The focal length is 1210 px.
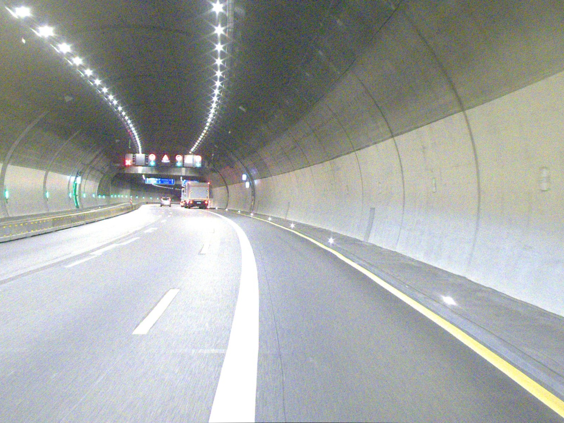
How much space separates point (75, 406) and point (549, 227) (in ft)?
32.0

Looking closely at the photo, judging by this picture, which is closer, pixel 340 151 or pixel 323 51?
pixel 323 51

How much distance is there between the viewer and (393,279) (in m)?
21.8

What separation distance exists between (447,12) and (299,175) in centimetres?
5801

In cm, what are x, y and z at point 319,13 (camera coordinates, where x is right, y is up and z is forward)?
(93, 483, 2965)

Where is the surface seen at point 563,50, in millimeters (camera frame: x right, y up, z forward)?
(3403, 1935, 14551)

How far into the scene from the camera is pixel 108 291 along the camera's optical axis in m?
18.5

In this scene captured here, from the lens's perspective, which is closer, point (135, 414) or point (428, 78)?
point (135, 414)

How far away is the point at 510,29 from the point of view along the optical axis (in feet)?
53.5

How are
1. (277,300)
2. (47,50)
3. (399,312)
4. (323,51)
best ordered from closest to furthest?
(399,312)
(277,300)
(323,51)
(47,50)

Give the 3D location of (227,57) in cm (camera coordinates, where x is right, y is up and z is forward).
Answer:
(-239, 666, 5258)

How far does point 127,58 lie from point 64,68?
12.4 ft

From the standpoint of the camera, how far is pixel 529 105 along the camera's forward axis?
17165 mm

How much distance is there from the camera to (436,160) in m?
27.2

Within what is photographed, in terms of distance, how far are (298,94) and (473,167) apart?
2699cm

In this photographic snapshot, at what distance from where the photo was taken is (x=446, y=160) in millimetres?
25887

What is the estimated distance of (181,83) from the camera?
72.8 m

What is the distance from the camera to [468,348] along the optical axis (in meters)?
12.4

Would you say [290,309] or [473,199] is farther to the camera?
[473,199]

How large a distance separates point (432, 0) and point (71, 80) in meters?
43.1

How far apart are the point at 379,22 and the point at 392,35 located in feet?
1.49

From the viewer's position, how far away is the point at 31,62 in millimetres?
49906

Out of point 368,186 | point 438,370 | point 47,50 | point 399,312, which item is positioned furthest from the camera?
point 47,50
